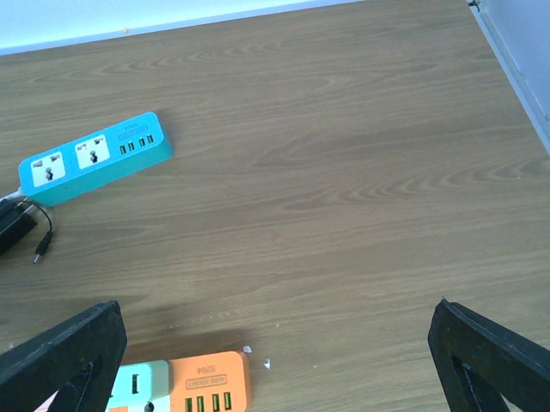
**What's the straight distance from pixel [81, 36] over to pixel [471, 84] (m)? Answer in JSON.**
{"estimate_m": 0.545}

**What's the straight distance from pixel [381, 285] over to pixel [308, 323] (m)? Answer in JSON.**
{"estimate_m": 0.079}

**What's the straight distance from pixel [394, 229] over to pixel [155, 233] (m)? Answer in JSON.**
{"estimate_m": 0.249}

**what is distance of pixel [155, 233] to the camera
I need it in m. Answer in JSON.**
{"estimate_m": 0.356}

